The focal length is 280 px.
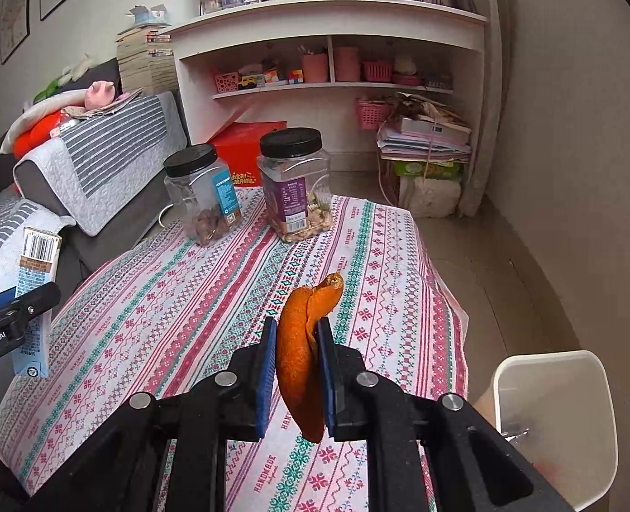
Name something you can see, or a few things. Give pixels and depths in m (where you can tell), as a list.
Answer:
- tablecloth (190, 306): 0.361 m
- carton (35, 270)
- peel (303, 347): 0.104 m
- bin (556, 419)
- grey sofa (86, 161): 0.574 m

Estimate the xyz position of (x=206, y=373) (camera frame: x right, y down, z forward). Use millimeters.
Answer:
(-123, 135, 281)

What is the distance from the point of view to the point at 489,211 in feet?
2.904

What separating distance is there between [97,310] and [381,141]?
905 millimetres

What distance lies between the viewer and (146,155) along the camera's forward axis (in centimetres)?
85.0

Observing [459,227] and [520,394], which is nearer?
[520,394]

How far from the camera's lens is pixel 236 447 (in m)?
0.215

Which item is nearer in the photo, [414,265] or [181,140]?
[414,265]

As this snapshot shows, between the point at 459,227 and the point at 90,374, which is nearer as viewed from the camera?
the point at 90,374

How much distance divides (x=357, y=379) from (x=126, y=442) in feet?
0.216

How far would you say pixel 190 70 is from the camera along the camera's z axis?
0.739 metres

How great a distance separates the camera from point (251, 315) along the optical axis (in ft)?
1.145

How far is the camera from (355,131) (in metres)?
1.187

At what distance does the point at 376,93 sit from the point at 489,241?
761 millimetres

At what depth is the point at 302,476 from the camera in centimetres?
19.4

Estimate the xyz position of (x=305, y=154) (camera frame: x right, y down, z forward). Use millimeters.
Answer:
(-12, -143, 375)

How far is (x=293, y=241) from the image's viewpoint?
45.9 centimetres

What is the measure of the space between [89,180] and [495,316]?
120.8 cm
